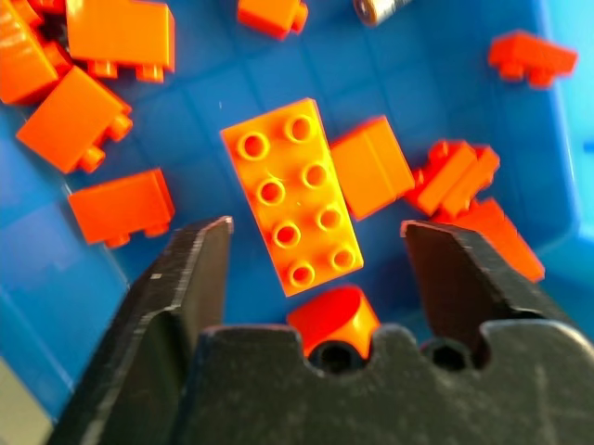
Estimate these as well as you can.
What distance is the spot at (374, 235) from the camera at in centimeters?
That's 17.4 centimeters.
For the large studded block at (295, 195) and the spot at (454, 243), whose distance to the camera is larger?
The large studded block at (295, 195) is farther.
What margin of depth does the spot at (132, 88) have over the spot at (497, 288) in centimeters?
Roughly 7.2 centimeters.
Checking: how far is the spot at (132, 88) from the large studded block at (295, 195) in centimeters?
Just about 8.0 centimeters.
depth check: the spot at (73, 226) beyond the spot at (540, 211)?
No
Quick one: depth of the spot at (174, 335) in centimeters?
The camera is 6.5 centimeters from the spot at (174, 335).
